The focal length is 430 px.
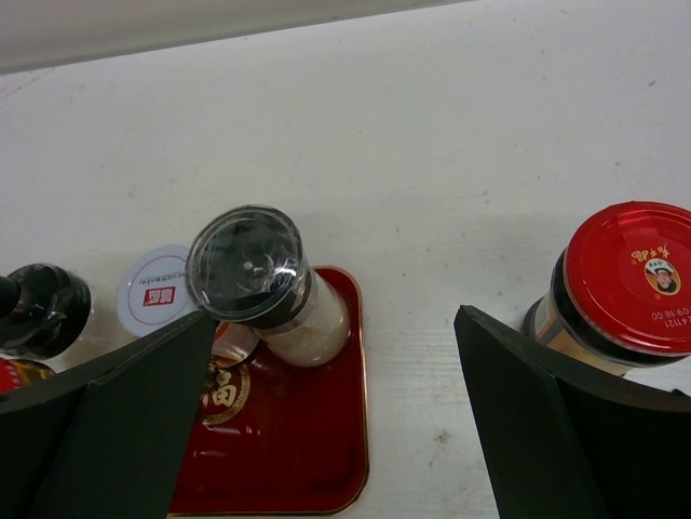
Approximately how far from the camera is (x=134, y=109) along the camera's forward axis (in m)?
0.48

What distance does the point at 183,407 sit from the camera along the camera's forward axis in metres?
0.12

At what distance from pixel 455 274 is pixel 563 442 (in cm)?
25.4

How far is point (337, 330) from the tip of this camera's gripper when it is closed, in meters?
0.14

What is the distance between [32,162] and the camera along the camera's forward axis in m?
0.48

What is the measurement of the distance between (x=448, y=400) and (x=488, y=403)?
18.5cm

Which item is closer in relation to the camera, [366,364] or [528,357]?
[528,357]

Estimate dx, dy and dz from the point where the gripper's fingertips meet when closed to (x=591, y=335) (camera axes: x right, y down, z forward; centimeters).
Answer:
(10.9, 1.2, 3.0)

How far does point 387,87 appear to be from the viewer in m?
0.41

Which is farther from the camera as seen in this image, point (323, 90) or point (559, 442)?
point (323, 90)

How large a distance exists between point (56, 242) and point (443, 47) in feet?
1.42

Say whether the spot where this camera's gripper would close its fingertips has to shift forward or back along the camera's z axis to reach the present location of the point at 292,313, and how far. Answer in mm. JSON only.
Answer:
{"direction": "forward", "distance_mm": 71}

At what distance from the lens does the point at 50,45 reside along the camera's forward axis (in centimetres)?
56.6

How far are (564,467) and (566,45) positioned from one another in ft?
1.42

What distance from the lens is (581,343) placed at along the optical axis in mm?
190

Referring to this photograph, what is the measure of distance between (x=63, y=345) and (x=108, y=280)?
0.14m

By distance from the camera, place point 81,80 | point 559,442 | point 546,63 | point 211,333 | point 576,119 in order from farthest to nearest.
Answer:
point 81,80 → point 546,63 → point 576,119 → point 211,333 → point 559,442

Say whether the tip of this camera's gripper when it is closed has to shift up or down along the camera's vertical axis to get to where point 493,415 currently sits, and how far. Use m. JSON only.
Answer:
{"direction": "down", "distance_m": 0.021}

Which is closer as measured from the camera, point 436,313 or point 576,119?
point 436,313

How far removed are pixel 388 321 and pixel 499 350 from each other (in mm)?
216

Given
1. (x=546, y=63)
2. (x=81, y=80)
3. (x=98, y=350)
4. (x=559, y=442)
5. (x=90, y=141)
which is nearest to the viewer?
(x=559, y=442)

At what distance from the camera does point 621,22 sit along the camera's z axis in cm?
39.2

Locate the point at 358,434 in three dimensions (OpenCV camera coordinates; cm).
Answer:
(0.8, 11.6, 28.9)

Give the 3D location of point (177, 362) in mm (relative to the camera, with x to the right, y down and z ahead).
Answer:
(-47, 28, 118)

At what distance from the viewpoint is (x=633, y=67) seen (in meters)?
0.37

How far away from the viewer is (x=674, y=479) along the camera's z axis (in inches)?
2.11

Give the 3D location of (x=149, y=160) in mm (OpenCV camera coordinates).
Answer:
(-206, -107, 439)
